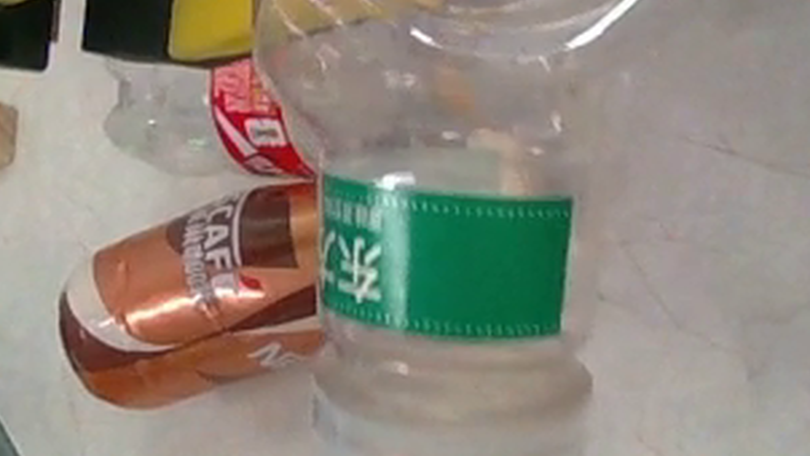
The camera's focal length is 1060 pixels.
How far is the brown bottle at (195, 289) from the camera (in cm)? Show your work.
True span ≈ 5.4 cm
Edges: (174, 222), (226, 383)
Apparent span = √((226 − 174)² + (383 − 222)²) = 169 px
Depth = focal length × true span / apparent span = 1060 × 5.4 / 169 = 33.9 cm
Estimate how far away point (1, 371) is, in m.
0.470
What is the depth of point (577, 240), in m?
0.315
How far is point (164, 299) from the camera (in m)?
0.329
